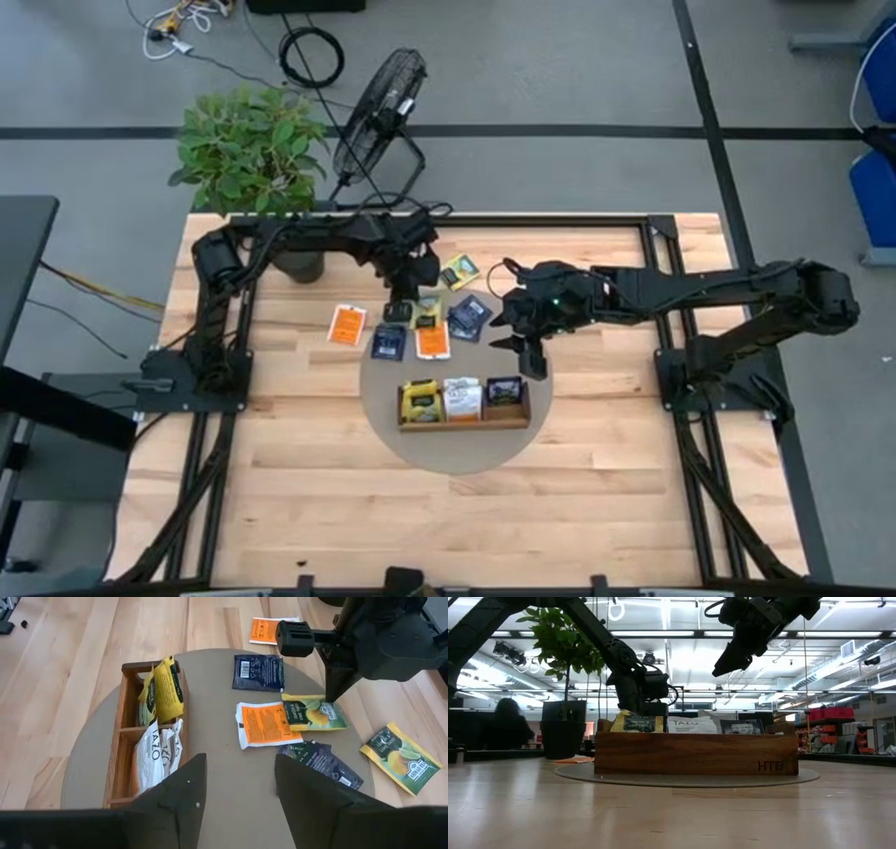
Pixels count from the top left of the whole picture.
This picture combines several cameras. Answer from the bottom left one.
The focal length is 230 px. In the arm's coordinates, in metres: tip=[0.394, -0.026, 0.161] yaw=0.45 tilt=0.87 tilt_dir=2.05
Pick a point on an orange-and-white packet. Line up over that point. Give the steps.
Orange-and-white packet: pixel (260, 723)
Spot straight below the gripper: (235, 813)
Offset right in the image ≈ 0.036 m
Offset up in the image ≈ 0.111 m
Image right, in the arm's axes = (cos(yaw), sin(yaw)) = (cos(0.45), sin(0.45)) = (0.900, 0.435)
Image up, in the arm's axes = (-sin(yaw), cos(yaw)) = (-0.435, 0.900)
Move = offset right × image right + offset up × image up = 0.036 × (0.900, 0.435) + 0.111 × (-0.435, 0.900) = (-0.016, 0.116) m
New position = tip + move = (0.394, -0.026) + (-0.016, 0.116) = (0.378, 0.090) m
Length of the move = √((-0.016)² + 0.116²) = 0.117 m
Lined up before the move (within 0.02 m)? 0.117 ≥ 0.02, so no
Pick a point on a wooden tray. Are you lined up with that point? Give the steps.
Wooden tray: pixel (126, 731)
Spot straight below the gripper: (235, 813)
Offset right in the image ≈ -0.121 m
Offset up in the image ≈ 0.078 m
Image right, in the arm's axes = (cos(yaw), sin(yaw)) = (cos(0.45), sin(0.45)) = (0.900, 0.435)
Image up, in the arm's axes = (-sin(yaw), cos(yaw)) = (-0.435, 0.900)
Move = offset right × image right + offset up × image up = -0.121 × (0.900, 0.435) + 0.078 × (-0.435, 0.900) = (-0.143, 0.018) m
New position = tip + move = (0.394, -0.026) + (-0.143, 0.018) = (0.251, -0.008) m
Length of the move = √((-0.143)² + 0.018²) = 0.144 m
Lined up (within 0.02 m)? 0.144 ≥ 0.02, so no
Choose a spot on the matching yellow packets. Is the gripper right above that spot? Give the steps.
Matching yellow packets: pixel (164, 688)
Spot straight below the gripper: (235, 813)
Offset right in the image ≈ -0.080 m
Offset up in the image ≈ 0.125 m
Image right, in the arm's axes = (cos(yaw), sin(yaw)) = (cos(0.45), sin(0.45)) = (0.900, 0.435)
Image up, in the arm's axes = (-sin(yaw), cos(yaw)) = (-0.435, 0.900)
Move = offset right × image right + offset up × image up = -0.080 × (0.900, 0.435) + 0.125 × (-0.435, 0.900) = (-0.126, 0.078) m
New position = tip + move = (0.394, -0.026) + (-0.126, 0.078) = (0.268, 0.052) m
Length of the move = √((-0.126)² + 0.078²) = 0.148 m
Lined up (within 0.02 m)? 0.148 ≥ 0.02, so no
